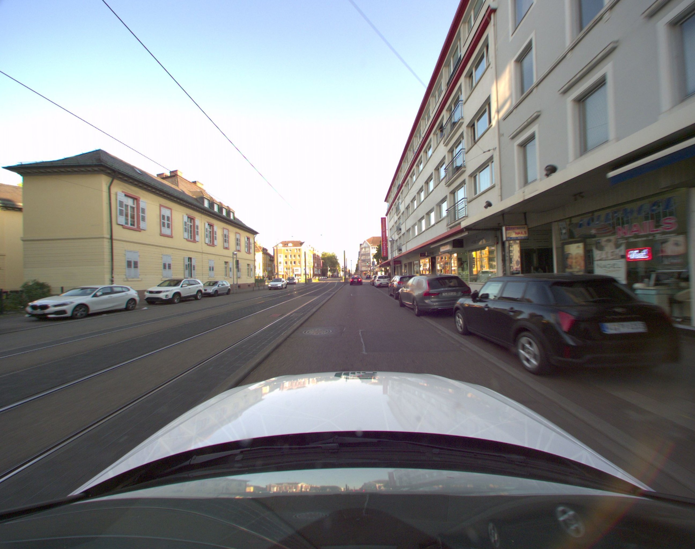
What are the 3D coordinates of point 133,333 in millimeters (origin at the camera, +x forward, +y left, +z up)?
(7412, 6243, -1692)

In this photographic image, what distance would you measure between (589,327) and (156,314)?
15986 millimetres

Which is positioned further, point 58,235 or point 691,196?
point 58,235

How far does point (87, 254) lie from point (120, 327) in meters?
13.4

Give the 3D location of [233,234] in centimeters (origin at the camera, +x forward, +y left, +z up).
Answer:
(3550, 1624, 512)

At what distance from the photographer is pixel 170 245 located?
23.3 metres

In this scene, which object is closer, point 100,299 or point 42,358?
point 42,358

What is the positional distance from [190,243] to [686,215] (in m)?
31.1

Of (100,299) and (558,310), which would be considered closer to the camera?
(558,310)

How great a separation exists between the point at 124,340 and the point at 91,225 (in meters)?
16.4

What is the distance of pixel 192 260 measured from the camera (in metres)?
26.5

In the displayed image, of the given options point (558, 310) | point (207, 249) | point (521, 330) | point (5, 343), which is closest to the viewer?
point (558, 310)

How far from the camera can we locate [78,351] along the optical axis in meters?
5.59

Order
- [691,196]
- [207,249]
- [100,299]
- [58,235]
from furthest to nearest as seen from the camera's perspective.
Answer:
[207,249], [58,235], [100,299], [691,196]

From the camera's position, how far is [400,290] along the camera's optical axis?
1228cm

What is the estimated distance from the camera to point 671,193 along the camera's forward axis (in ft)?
18.6

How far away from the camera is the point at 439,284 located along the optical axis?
8715 millimetres

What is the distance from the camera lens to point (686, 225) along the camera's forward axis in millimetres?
5151

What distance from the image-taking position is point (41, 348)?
6.04 metres

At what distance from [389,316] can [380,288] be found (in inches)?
720

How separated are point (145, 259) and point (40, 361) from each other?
18.9 metres

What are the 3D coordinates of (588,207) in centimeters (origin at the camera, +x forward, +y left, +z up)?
(722, -655, 180)

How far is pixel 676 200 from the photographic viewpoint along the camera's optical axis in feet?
17.4
